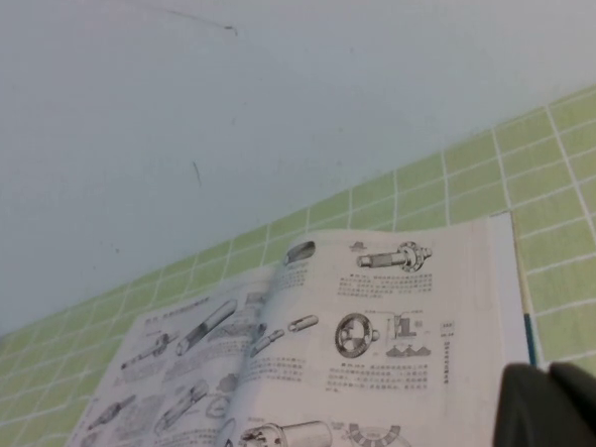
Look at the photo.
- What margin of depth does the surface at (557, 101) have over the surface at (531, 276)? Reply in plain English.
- Approximately 146 mm.
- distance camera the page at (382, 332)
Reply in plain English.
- It's 397 mm away.
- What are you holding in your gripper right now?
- Nothing
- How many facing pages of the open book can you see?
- Two
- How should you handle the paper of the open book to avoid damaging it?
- Gently, without creasing or tearing it
